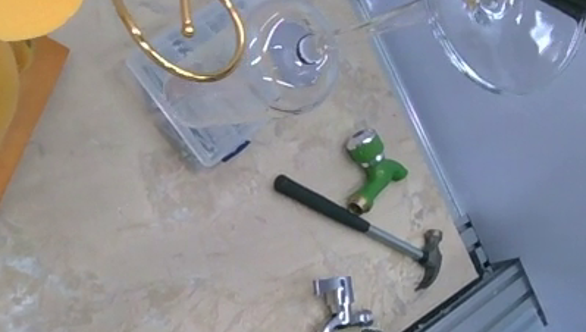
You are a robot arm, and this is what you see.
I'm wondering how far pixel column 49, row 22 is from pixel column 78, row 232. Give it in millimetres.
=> roughly 367 millimetres
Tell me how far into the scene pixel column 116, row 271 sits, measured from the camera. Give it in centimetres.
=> Somewhere near 56.4 centimetres.
